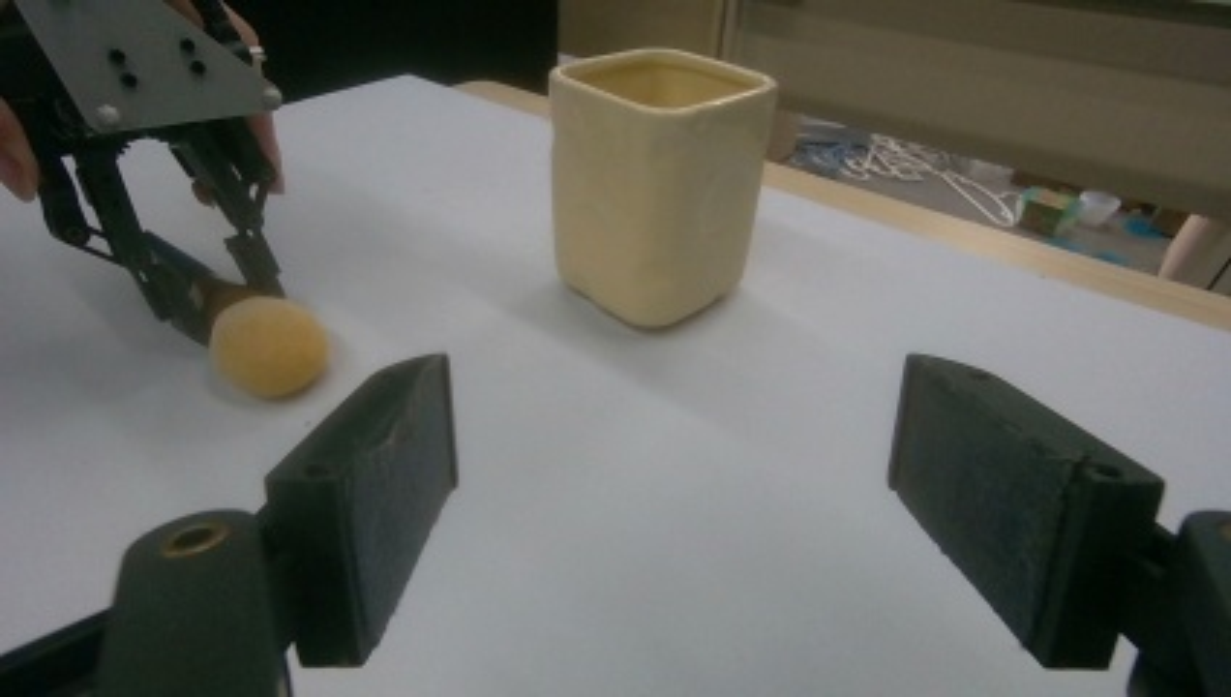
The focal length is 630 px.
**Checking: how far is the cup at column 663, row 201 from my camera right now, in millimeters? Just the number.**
265

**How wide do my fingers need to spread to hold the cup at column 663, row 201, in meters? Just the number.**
0.097

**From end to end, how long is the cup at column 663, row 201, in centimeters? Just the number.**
13.8

